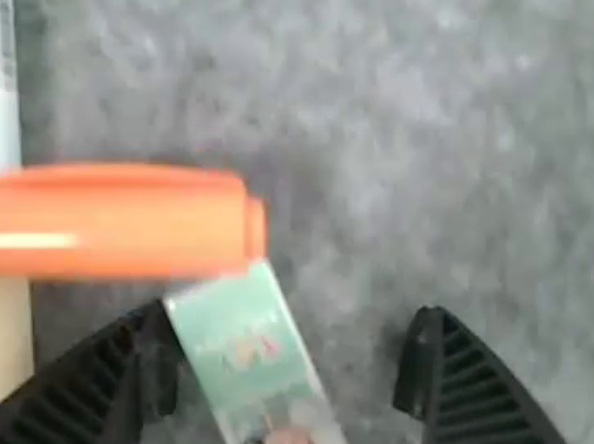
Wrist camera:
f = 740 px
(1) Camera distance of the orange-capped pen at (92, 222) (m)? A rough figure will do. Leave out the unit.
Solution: 0.10
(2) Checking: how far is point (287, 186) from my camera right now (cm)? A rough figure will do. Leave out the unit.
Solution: 13
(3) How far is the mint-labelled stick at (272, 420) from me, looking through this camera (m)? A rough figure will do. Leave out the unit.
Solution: 0.12
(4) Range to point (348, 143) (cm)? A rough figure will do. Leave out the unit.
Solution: 13
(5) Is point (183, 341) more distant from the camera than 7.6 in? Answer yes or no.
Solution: No.
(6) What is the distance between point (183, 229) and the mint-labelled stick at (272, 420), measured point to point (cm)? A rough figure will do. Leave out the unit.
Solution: 4
